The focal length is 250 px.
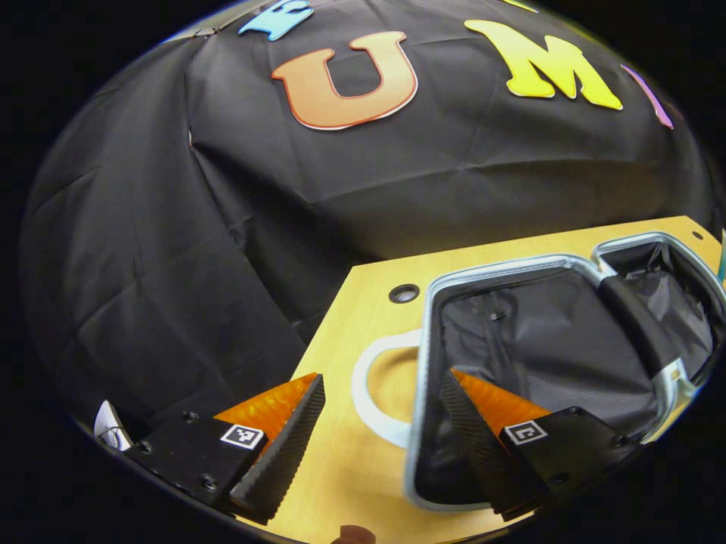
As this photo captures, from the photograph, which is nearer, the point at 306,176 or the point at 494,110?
the point at 494,110

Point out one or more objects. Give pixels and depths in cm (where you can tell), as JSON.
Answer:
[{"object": "suitcase", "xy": [509, 268], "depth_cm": 22.7}, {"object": "wooden table", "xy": [350, 468]}]

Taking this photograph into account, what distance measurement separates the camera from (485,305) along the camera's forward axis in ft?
0.73

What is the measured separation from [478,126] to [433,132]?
8.3 cm

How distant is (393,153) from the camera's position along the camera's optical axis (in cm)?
37.6

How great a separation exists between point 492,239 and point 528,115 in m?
0.30

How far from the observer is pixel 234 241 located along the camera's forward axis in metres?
0.49

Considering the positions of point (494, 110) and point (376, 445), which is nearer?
point (376, 445)

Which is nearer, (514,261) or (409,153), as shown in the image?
(514,261)

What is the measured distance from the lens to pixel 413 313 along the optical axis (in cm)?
30.5

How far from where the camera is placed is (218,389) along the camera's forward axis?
467 millimetres

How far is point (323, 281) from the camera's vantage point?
1.834ft

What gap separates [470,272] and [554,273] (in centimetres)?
10.7

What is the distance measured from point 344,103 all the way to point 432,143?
0.19 metres

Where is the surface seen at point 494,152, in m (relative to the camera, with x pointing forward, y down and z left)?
(0.323, -0.242, -0.224)

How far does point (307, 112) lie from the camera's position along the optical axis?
14.46 inches

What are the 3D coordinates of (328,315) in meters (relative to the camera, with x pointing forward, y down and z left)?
(0.370, 0.078, 0.055)

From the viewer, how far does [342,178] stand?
0.42 metres
